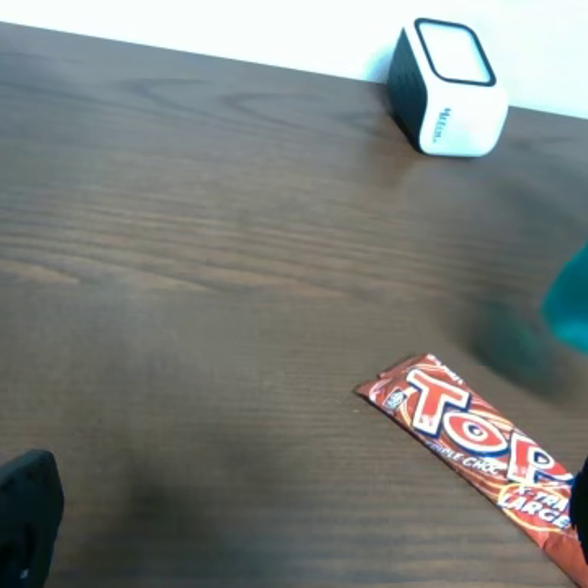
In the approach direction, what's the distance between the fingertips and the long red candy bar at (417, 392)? roughly 16.1 cm
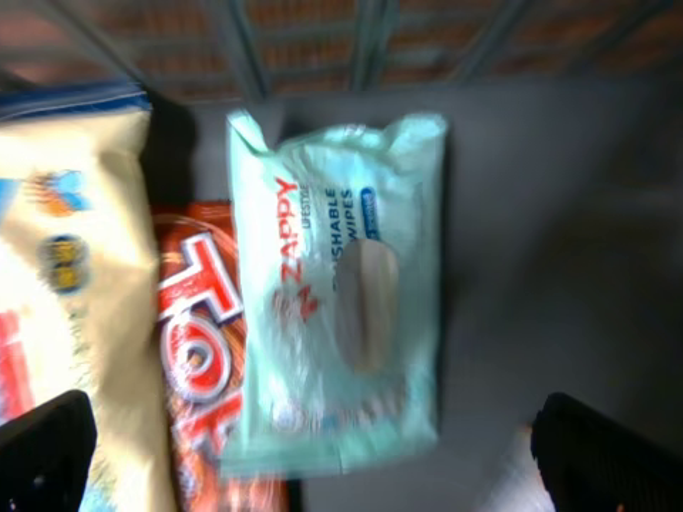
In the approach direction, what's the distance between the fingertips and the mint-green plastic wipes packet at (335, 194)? roughly 7.2 cm
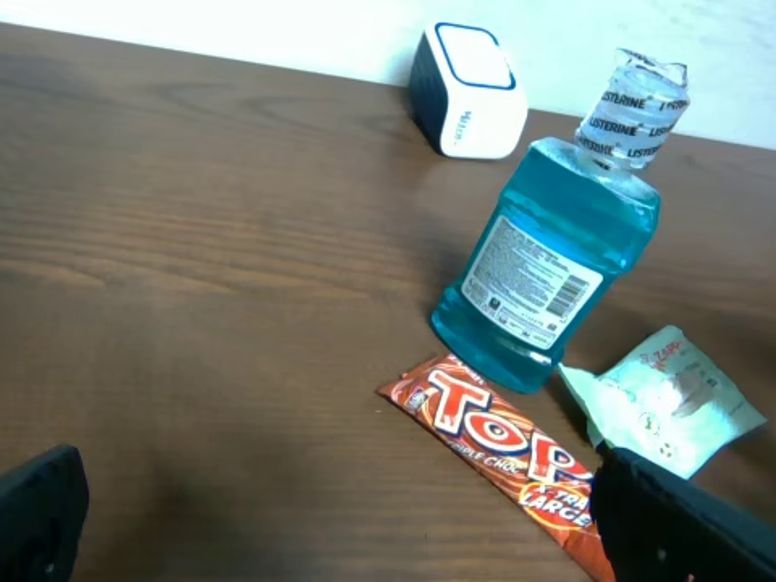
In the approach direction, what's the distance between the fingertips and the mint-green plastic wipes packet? roughly 15.9 cm
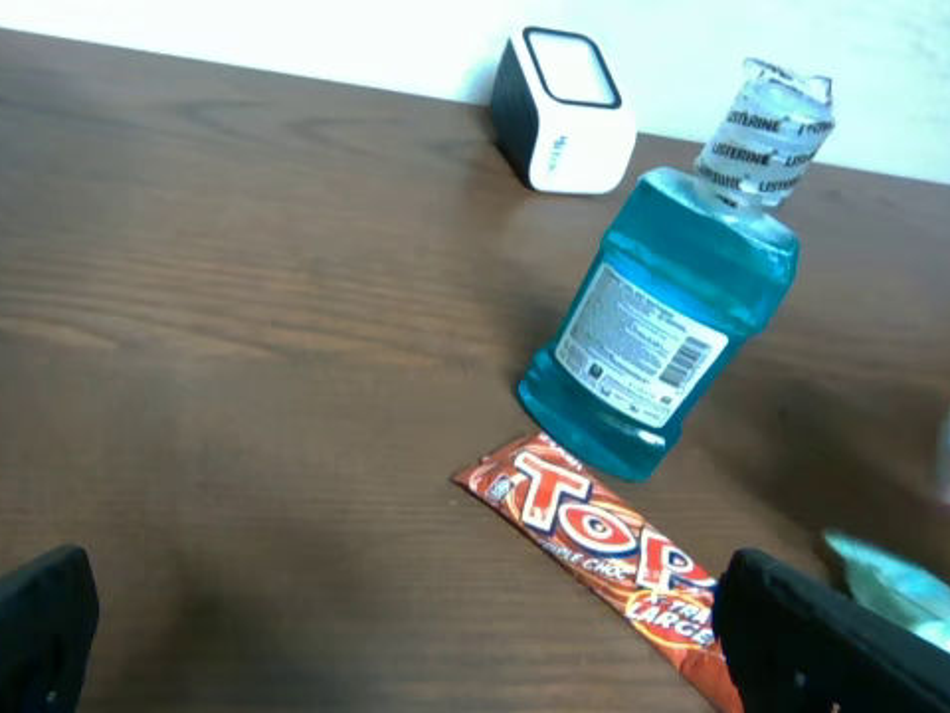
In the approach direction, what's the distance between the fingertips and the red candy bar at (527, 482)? roughly 15.1 cm
